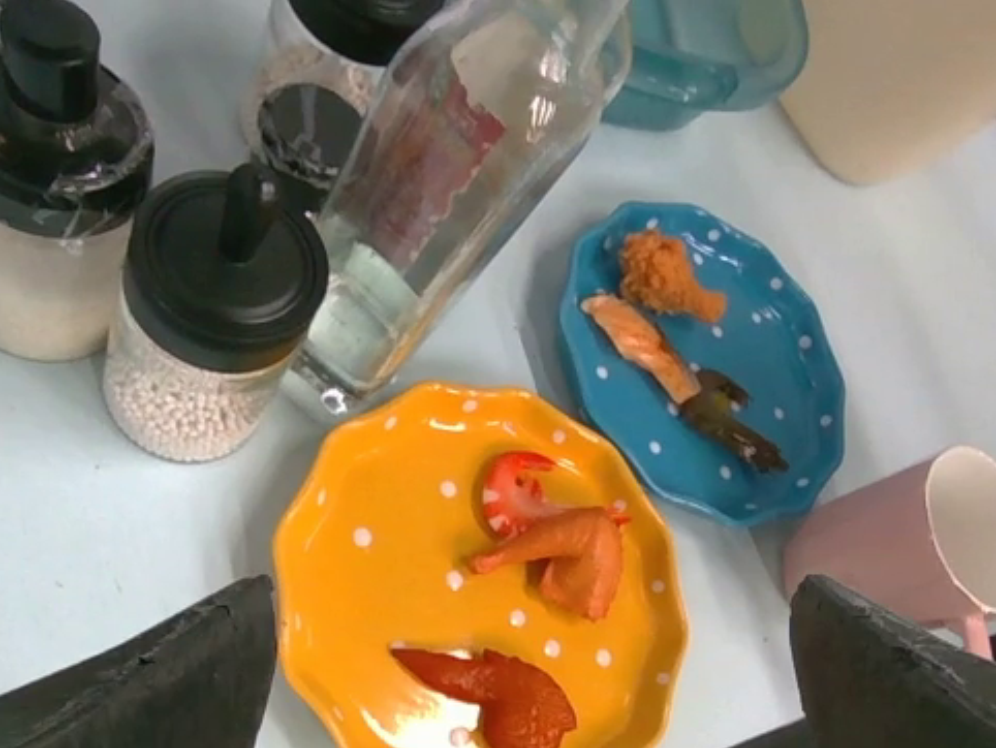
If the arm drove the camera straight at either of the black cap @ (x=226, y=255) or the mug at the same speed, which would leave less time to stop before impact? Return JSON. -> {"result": "the black cap"}
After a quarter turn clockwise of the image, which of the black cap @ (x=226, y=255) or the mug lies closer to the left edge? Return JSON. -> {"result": "the mug"}
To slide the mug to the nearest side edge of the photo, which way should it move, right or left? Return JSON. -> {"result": "right"}
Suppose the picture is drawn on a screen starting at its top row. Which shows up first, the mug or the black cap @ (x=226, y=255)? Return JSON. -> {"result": "the black cap"}
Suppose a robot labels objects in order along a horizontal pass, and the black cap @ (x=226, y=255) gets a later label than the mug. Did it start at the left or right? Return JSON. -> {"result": "right"}
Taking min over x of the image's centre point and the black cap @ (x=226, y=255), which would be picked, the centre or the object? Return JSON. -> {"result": "the object"}
